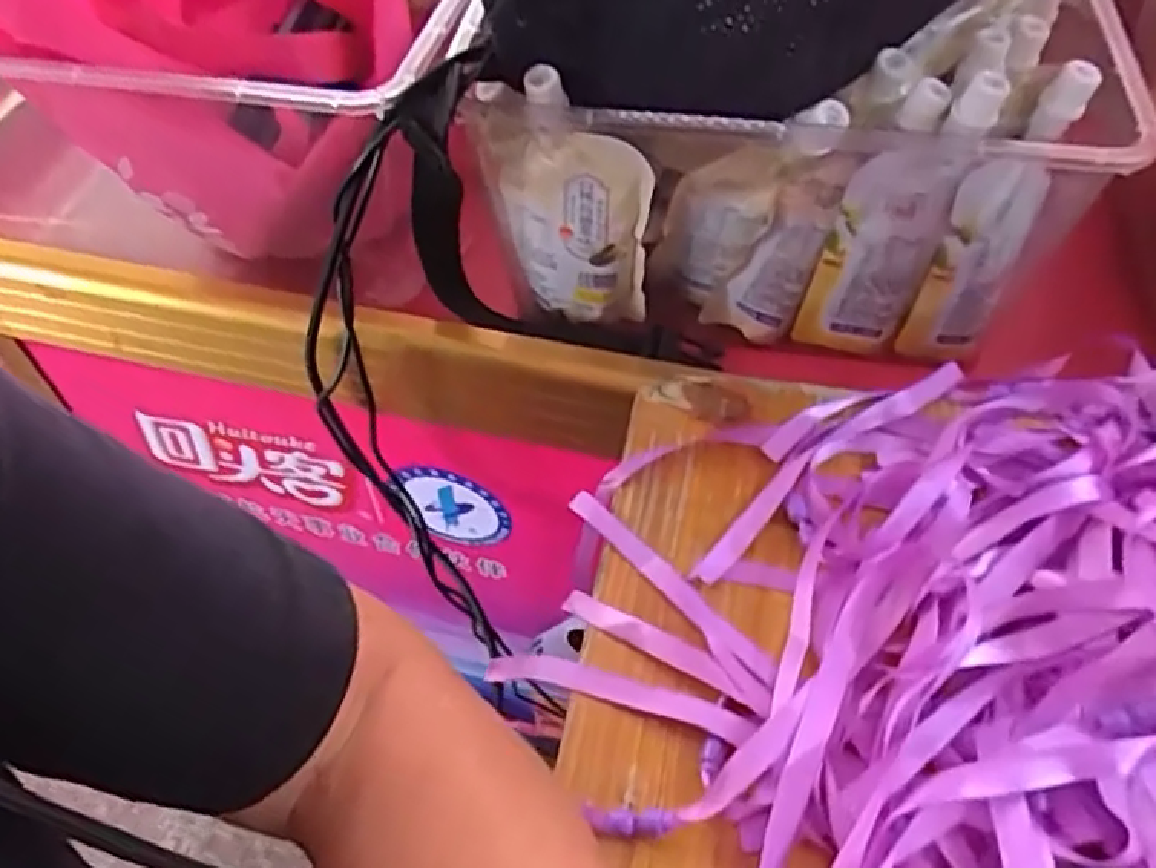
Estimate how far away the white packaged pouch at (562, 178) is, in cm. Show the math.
Opposite edges: (537, 64), (617, 322)
Physical size: about 12.9 cm
Size in the image = sqrt((617 - 537)^2 + (322 - 64)^2) = 270 px
Focal length: about 890 px
Depth = focal length * physical size / size in the image = 890 * 12.9 / 270 = 42.5 cm
